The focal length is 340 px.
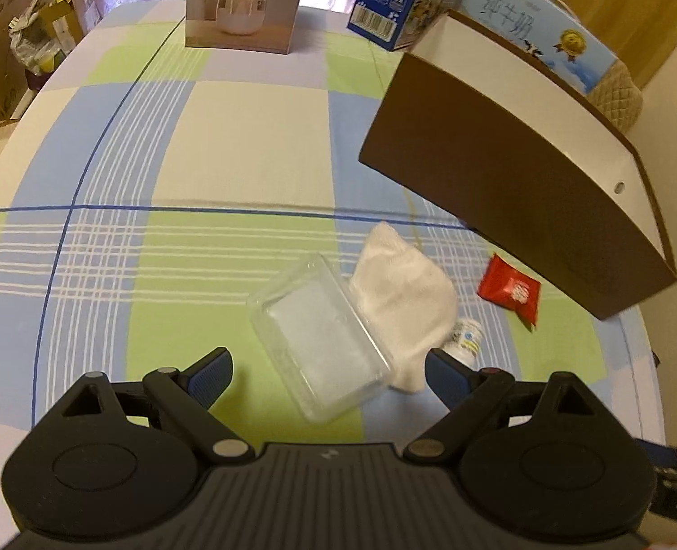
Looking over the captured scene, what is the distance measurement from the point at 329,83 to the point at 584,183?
0.937 ft

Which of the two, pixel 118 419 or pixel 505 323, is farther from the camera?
pixel 505 323

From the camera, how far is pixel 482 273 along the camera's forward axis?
0.278 m

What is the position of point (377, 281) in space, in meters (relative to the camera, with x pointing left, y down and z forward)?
(-0.023, 0.004, 0.196)

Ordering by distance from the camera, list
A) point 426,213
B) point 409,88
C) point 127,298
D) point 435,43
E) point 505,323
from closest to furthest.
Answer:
point 127,298
point 409,88
point 505,323
point 426,213
point 435,43

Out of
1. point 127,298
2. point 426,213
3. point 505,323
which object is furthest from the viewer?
point 426,213

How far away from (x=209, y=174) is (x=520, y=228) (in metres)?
0.270

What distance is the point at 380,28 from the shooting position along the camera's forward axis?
398 millimetres

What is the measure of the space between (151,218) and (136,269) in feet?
0.140

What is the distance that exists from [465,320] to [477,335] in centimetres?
1.4

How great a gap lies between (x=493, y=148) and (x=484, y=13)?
0.422 metres

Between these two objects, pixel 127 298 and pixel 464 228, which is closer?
pixel 127 298

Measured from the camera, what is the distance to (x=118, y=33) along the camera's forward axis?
302 millimetres

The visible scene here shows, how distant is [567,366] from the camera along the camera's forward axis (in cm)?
25.9

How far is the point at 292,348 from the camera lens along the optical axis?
0.206 m

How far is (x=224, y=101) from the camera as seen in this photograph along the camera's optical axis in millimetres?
285

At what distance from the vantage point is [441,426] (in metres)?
0.069

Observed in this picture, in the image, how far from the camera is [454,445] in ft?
0.202

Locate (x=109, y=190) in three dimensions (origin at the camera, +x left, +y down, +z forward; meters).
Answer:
(0.181, -0.066, 0.214)

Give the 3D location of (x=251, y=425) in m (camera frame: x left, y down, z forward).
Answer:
(0.051, 0.089, 0.178)

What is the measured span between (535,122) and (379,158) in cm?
29.3

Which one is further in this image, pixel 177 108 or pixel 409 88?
pixel 177 108

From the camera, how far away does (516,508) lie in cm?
4.0
